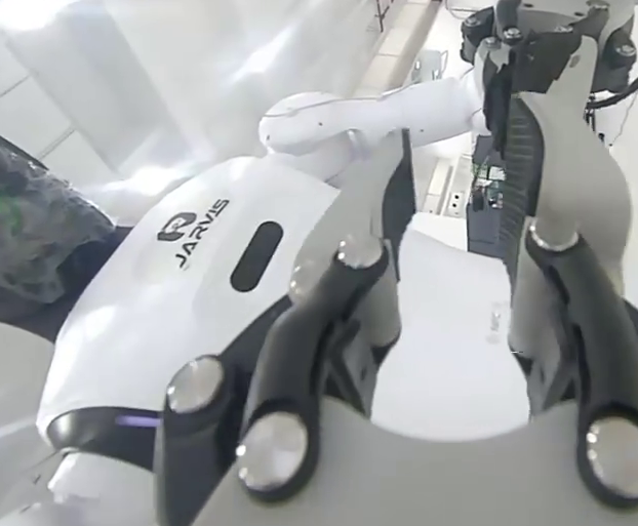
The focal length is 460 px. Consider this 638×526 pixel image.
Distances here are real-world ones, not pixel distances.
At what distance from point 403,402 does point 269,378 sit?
36.8cm

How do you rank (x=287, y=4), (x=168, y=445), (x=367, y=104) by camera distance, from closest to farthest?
(x=168, y=445)
(x=367, y=104)
(x=287, y=4)

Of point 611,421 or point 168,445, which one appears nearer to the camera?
point 611,421

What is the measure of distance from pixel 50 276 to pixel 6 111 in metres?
4.254

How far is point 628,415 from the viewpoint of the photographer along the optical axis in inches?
2.41

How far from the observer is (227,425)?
0.082 meters

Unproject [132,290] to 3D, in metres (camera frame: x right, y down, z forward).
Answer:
(-0.146, 0.012, 0.465)

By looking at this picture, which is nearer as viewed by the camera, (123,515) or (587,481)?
(587,481)

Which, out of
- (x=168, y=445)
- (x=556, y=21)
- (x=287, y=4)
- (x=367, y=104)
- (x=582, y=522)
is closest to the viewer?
(x=582, y=522)

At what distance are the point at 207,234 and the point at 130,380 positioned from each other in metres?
0.119

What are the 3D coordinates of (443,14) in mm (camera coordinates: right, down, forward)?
(1819, -3783, 6229)

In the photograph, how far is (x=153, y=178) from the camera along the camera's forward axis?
5.171 metres

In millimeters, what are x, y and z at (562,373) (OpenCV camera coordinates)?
(39, 18, 73)

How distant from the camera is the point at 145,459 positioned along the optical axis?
47.8 centimetres

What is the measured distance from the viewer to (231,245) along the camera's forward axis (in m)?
0.463

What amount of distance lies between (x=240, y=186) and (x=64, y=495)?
0.859 ft

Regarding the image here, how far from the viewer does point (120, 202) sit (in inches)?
195.20

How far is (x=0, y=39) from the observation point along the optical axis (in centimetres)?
382.4

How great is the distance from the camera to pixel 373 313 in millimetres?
91

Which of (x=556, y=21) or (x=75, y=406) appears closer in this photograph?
(x=556, y=21)

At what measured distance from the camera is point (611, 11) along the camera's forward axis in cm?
17.9

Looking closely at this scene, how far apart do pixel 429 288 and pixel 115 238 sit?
0.367 m

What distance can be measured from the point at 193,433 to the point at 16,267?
1.822 ft
